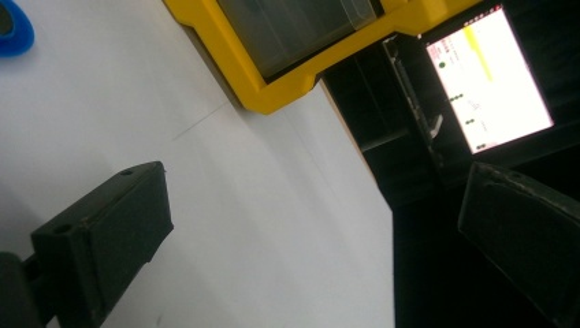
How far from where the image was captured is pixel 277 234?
0.193 m

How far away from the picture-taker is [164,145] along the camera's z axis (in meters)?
0.142

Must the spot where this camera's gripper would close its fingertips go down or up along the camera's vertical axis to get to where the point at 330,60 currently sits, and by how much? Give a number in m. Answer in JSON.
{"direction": "up", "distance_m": 0.068}

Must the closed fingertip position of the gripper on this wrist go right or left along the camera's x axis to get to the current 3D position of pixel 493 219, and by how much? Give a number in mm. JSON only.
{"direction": "right", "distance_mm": 45}

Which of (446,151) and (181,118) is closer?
(181,118)

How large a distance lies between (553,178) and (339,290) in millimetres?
1272

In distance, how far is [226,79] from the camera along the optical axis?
0.207m

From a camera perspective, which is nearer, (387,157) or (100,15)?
(100,15)

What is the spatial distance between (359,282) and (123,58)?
25.6 centimetres

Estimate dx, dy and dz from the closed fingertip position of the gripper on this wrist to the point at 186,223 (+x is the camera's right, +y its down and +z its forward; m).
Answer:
(-0.056, 0.019, 0.024)

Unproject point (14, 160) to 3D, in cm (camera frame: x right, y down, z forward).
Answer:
(-8.5, -0.1, 9.1)

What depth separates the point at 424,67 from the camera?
157.8 centimetres

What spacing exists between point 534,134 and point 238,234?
67.55 inches

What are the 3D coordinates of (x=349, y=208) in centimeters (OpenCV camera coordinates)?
(6.7, 4.8, 32.6)

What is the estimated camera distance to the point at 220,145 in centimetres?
17.8

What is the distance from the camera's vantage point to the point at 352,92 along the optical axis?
5.751 ft

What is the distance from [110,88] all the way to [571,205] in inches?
6.22

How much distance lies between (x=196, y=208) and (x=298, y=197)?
0.346 ft

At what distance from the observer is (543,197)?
6.6 cm

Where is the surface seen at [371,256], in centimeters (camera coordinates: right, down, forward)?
(9.2, 10.2, 33.1)

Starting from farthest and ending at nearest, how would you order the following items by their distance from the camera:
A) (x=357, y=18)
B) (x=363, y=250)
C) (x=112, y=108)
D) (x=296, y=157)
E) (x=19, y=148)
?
(x=363, y=250)
(x=296, y=157)
(x=357, y=18)
(x=112, y=108)
(x=19, y=148)

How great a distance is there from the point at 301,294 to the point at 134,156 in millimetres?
133

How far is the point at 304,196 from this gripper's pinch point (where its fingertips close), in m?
0.135

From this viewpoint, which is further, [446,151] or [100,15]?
[446,151]

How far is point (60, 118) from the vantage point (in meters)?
0.106

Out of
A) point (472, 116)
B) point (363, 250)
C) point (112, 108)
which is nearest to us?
point (112, 108)

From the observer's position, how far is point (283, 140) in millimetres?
250
